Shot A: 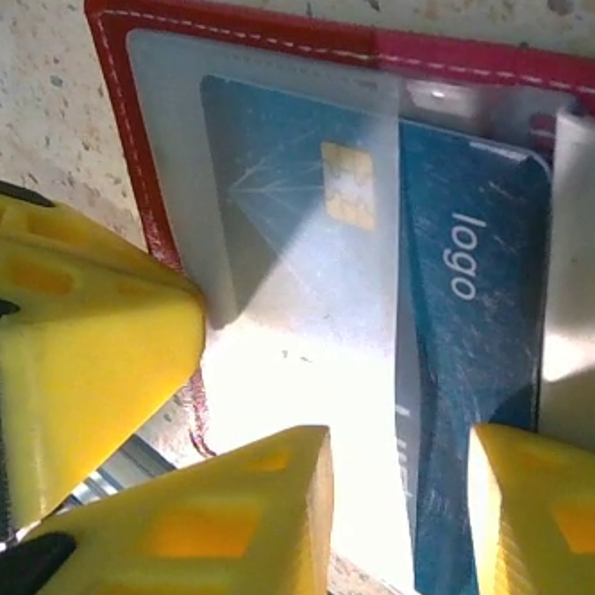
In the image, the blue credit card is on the right.
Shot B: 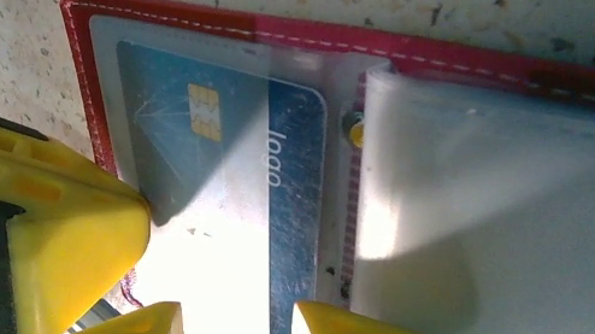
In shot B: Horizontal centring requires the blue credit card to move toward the right.
